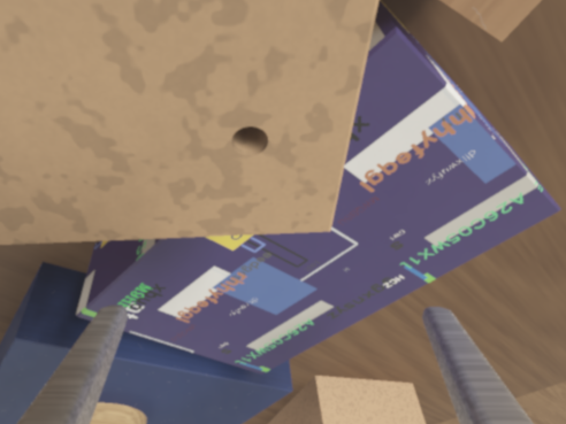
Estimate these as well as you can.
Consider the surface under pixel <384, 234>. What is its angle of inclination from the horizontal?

0°

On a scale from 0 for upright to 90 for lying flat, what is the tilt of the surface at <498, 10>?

90°

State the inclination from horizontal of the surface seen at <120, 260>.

90°

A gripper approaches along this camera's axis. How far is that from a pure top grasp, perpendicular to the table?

48°

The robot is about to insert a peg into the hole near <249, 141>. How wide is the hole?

0.5 centimeters

